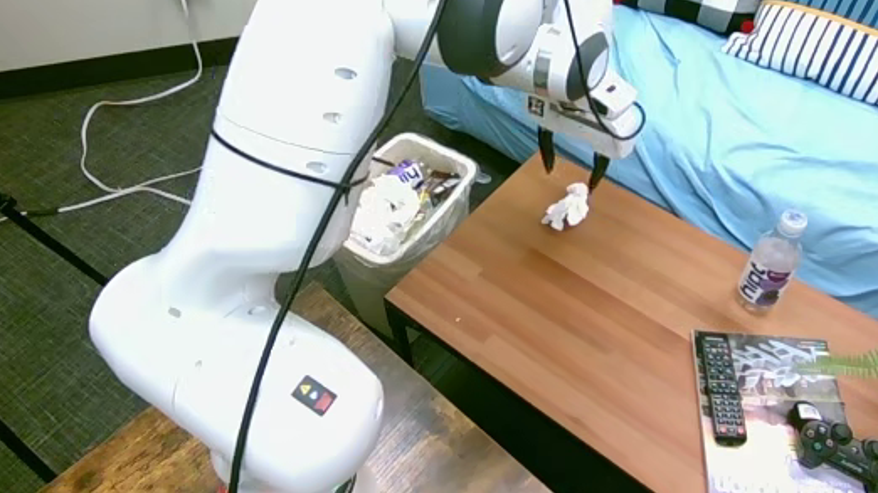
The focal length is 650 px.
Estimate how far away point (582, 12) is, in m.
0.852
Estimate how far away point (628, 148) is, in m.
0.982
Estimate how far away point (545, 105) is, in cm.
103.9
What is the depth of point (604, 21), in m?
0.884
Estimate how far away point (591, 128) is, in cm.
99.6
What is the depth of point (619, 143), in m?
0.966
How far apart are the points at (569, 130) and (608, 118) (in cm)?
9.3
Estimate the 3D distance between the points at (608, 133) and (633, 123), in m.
0.039
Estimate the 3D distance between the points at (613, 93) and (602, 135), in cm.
7.1
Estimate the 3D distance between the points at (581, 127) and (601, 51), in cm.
18.5
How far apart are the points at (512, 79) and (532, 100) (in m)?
0.186
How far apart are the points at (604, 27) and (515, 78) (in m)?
0.144
